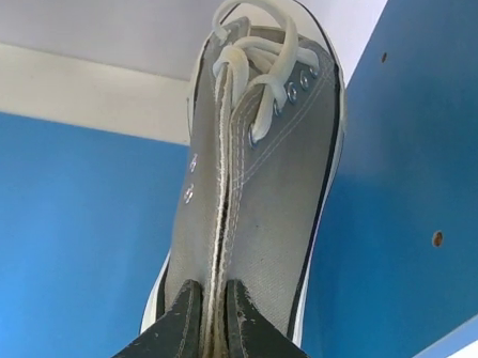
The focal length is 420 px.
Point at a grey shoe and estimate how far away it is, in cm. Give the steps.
Location: (266, 100)
Edge pixels: (185, 180), (321, 208)
Apparent size = sqrt((321 - 185)^2 + (208 - 180)^2) = 139 px
True size: about 5.6 cm
Distance from the camera = focal length * true size / apparent size = 420 * 5.6 / 139 = 16.9 cm
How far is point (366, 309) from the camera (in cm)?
20.6
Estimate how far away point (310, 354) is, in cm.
25.3
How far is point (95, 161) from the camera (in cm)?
31.9
